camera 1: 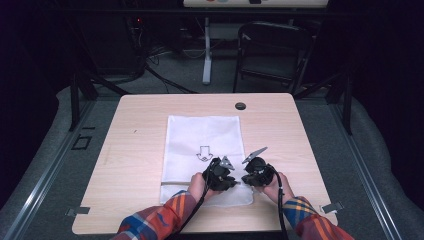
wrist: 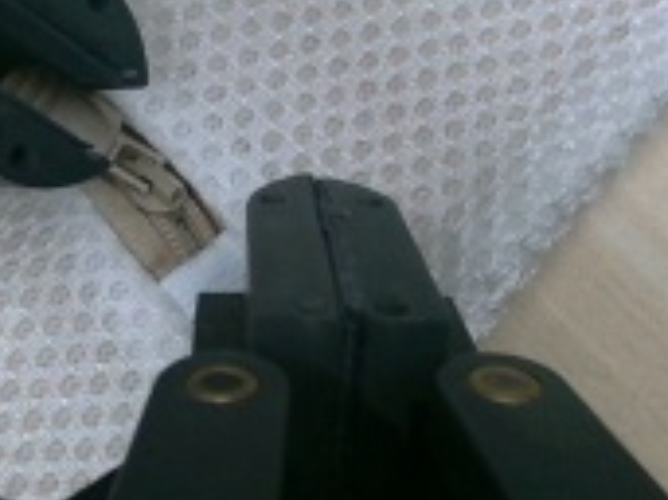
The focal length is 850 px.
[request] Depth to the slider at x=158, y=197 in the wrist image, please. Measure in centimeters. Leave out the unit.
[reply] 11.3
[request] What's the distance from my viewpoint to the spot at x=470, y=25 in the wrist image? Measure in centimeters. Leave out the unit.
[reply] 11.8
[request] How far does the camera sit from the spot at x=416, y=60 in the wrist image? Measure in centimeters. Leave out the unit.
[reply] 11.7
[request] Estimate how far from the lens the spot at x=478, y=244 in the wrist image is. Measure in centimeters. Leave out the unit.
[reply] 11.6
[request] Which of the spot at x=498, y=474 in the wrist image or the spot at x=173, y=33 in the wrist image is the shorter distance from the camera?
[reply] spot at x=498, y=474 in the wrist image
